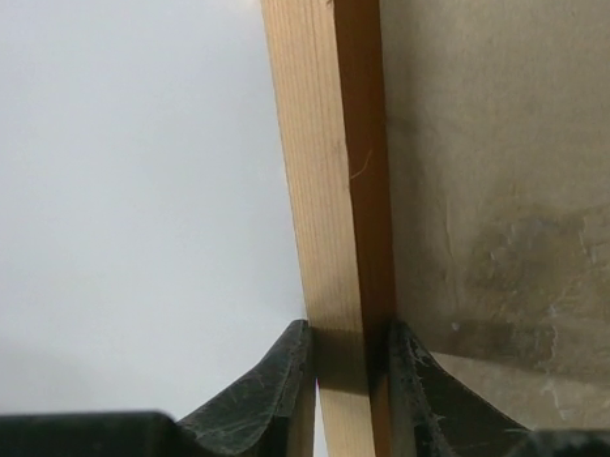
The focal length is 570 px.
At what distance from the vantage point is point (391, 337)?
13.3cm

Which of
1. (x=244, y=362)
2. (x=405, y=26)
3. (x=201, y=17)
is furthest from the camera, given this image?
(x=244, y=362)

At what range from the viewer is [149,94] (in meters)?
0.15

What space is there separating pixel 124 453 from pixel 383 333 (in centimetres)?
10.9

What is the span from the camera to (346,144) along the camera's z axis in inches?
4.42

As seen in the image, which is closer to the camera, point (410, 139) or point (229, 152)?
point (410, 139)

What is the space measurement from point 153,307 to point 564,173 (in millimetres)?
141

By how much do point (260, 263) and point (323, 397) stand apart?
41 millimetres

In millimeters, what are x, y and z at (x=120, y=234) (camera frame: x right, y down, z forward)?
(-58, 2, 187)

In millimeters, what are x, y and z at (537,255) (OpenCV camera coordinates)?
(51, 6, 119)

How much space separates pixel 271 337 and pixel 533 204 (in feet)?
0.30

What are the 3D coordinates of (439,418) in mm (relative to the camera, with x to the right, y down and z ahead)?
(20, 28, 81)

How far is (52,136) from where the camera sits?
0.592ft

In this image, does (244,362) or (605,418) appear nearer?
(605,418)

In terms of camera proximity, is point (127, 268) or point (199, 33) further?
point (127, 268)

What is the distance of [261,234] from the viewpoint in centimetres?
15.7

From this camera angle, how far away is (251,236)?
159 millimetres

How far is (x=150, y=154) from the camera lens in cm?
16.3

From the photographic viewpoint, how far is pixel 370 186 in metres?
0.12

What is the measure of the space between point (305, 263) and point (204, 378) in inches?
3.61

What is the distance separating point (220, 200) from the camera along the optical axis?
159 mm

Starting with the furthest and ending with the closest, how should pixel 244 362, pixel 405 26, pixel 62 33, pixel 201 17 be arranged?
pixel 244 362
pixel 62 33
pixel 201 17
pixel 405 26

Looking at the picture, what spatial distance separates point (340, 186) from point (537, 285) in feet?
0.16
